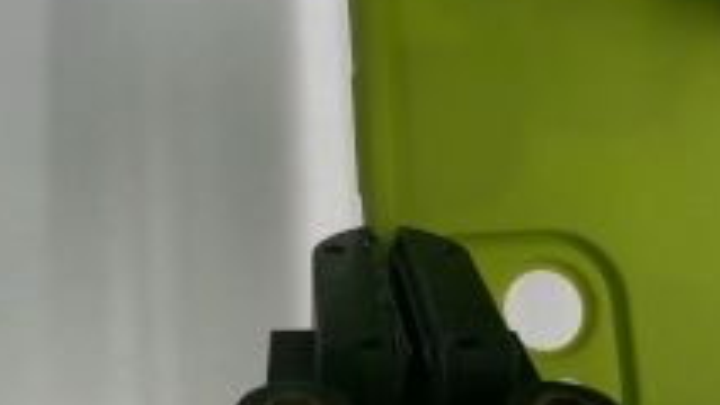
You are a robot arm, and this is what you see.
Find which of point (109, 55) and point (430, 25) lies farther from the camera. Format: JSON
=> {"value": "point (109, 55)"}
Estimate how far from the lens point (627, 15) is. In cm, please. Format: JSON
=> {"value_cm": 12.3}
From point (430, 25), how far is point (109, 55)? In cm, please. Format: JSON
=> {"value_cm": 10.4}
